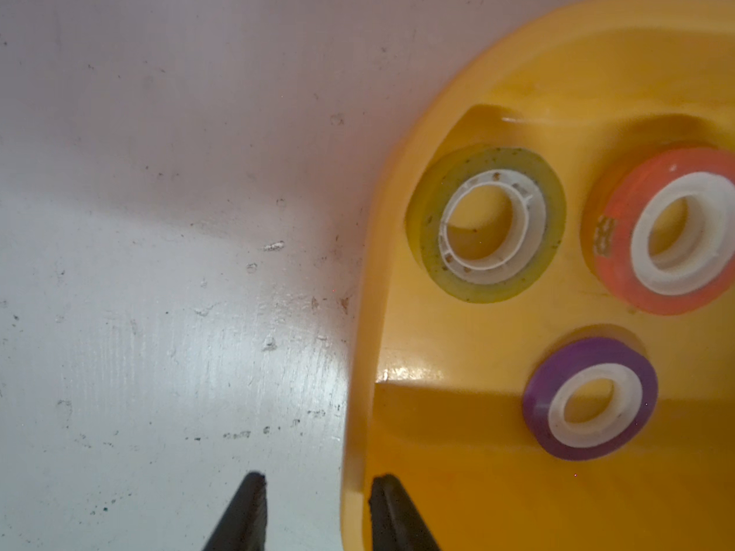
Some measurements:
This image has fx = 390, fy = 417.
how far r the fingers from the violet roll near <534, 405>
11.6 centimeters
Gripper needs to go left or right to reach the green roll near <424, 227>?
right
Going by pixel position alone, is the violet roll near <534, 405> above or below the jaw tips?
above
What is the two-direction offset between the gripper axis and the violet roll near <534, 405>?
right: 9.2 centimeters, down: 3.2 centimeters
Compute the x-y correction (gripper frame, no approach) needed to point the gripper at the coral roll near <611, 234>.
right: 10.1 centimeters, up: 3.9 centimeters
